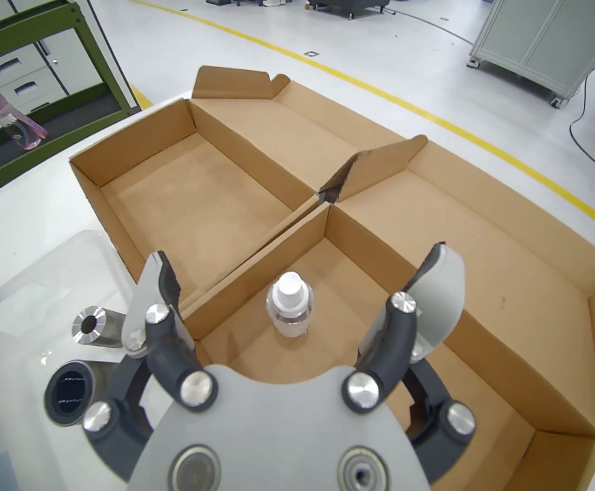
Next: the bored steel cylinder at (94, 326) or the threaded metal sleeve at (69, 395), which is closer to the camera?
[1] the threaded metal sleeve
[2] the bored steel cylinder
1

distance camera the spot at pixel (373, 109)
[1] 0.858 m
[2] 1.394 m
2

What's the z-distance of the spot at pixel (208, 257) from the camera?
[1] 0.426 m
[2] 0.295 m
2

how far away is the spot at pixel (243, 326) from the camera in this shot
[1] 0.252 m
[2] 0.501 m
1

